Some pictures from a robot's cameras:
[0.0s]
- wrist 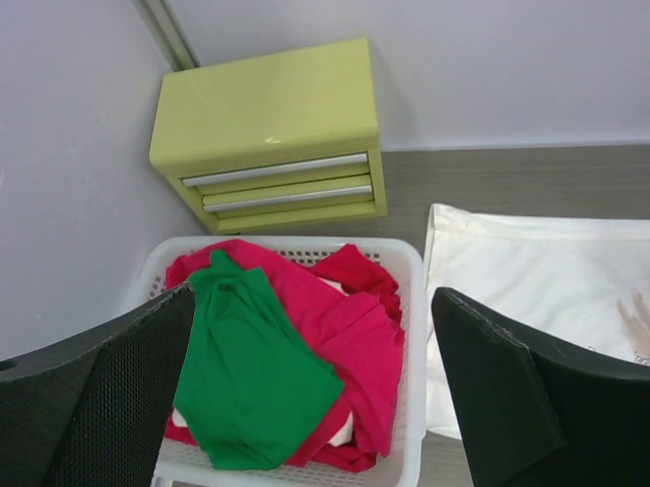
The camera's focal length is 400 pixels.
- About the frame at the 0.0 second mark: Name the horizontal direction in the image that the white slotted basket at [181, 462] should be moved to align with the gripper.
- right
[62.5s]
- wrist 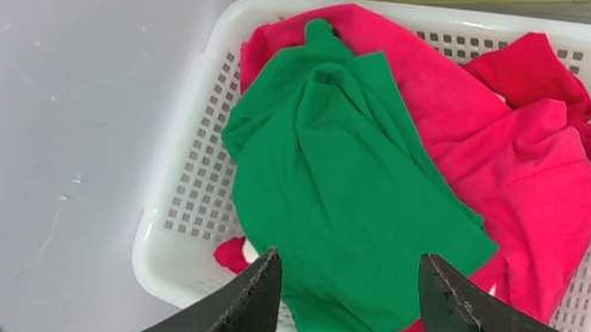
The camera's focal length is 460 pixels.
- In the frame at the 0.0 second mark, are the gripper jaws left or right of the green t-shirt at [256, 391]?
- right
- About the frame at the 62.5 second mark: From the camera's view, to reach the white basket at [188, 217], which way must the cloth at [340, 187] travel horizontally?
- left
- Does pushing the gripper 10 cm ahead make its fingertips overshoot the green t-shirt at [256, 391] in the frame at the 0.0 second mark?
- yes
